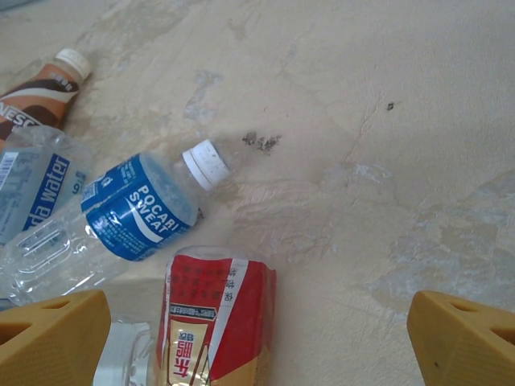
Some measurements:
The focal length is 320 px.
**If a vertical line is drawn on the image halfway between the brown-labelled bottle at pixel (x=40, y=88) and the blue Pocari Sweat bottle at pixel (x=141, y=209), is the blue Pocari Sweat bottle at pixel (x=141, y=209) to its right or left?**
right

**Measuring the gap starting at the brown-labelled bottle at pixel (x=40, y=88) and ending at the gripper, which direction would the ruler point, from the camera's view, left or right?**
right

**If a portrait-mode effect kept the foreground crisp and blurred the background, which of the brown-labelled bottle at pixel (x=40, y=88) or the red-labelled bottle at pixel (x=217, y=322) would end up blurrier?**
the brown-labelled bottle

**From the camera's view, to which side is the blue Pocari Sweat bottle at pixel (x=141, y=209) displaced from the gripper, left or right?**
left

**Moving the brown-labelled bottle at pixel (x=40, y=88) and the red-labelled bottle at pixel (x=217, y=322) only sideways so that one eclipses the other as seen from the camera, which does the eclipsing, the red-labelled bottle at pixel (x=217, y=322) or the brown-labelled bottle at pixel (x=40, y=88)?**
the red-labelled bottle

